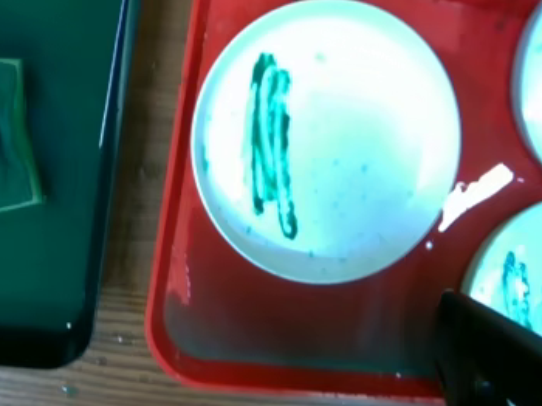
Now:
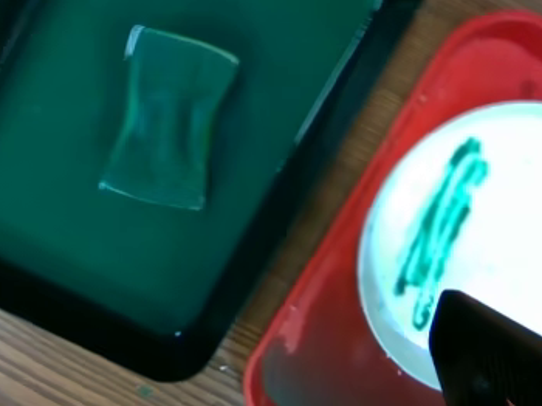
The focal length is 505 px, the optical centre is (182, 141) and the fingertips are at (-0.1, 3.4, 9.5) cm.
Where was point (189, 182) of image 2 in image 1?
[13, 180]
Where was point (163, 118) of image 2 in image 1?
out of view
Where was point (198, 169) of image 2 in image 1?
[21, 166]
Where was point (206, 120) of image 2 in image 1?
[12, 122]
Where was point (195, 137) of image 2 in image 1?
[7, 140]
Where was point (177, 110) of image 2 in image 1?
out of view
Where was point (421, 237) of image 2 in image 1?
[257, 155]
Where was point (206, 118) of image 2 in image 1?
[11, 121]
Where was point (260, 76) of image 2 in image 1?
[52, 69]
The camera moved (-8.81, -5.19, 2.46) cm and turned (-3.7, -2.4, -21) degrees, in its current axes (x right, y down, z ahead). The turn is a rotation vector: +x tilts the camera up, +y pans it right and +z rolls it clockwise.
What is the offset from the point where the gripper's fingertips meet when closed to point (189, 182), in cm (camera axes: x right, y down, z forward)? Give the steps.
In image 1: (13, 180)
Lens distortion: small
With the camera's turn undone = (13, 180) rotated by (3.7, 2.4, 21) degrees = (39, 89)
Shift in x = 39 − 189 = -150 px
Pixels from centre = 39 − 182 = -143 px
Depth = (focal length × move right − pixels from centre × move ahead) ÷ shift = (505 × (-8.81) − (-143) × 2.46) ÷ (-150) = (-4449.05 − (-351.78)) ÷ (-150) = -4097.27 ÷ (-150) = 27.3 cm
Right of the camera = (x − centre x) × depth ÷ focal length = (189 − 182) × 27.3 ÷ 505 = 0.4 cm
Down from the camera = (y − centre y) × depth ÷ focal length = (182 − 141) × 27.3 ÷ 505 = 2.2 cm
From the fingertips = (right, down, depth) − fingertips = (0.4, 2.2, 27.3) − (-0.1, 3.4, 9.5) = (0.5, -1.2, 17.8) cm
Would closing now pinch that exact spot? no
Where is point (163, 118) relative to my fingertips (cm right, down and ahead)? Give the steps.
In image 1: out of view, so can't triangulate
Depth by eye ≈ 26.5 cm
Right of the camera = (x − centre x) × depth ÷ focal length = (163 − 182) × 26.5 ÷ 505 = -1.0 cm
Down from the camera = (y − centre y) × depth ÷ focal length = (118 − 141) × 26.5 ÷ 505 = -1.2 cm
From the fingertips = (right, down, depth) − fingertips = (-1.0, -1.2, 26.5) − (-0.1, 3.4, 9.5) = (-0.9, -4.6, 17.0) cm
Would closing now pinch that exact spot? no
